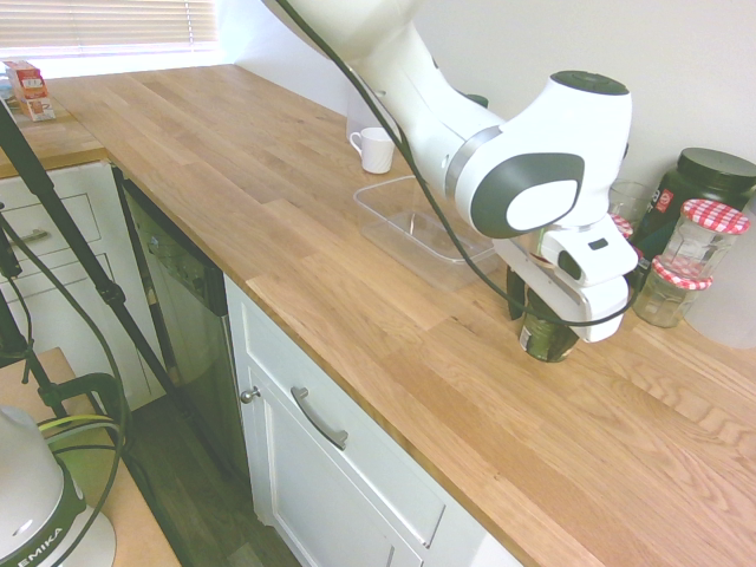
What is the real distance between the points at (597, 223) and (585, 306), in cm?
8.5
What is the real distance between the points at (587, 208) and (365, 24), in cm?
28.9
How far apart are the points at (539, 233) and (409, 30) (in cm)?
23.3
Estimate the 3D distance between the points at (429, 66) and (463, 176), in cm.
10.7
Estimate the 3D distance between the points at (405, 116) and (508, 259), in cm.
24.9
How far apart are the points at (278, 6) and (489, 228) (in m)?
0.239
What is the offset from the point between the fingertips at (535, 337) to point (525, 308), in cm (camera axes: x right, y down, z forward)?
-0.8, -3.8, 2.0
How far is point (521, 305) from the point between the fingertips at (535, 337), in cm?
4.7
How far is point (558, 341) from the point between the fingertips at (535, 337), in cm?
7.0
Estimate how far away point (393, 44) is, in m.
0.377
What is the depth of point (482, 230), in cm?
41.6
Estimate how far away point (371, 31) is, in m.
0.272
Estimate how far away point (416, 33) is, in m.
0.394
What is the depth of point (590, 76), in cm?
40.3
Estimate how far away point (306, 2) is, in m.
0.254
